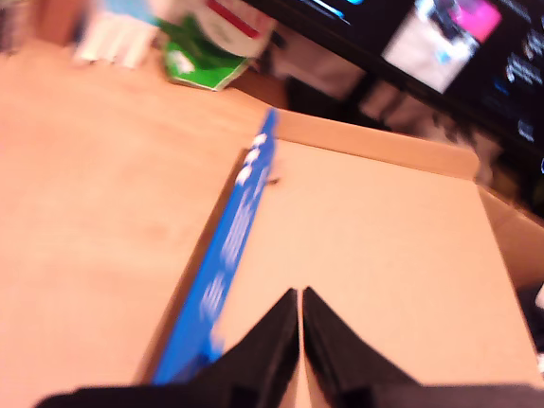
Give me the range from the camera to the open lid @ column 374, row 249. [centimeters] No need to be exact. 33 centimeters
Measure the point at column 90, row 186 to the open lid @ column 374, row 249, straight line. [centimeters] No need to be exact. 22 centimeters
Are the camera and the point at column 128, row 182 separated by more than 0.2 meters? Yes
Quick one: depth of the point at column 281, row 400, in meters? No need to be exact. 0.09 meters
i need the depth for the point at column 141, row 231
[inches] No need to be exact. 12 inches
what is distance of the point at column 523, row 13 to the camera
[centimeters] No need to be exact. 42 centimeters
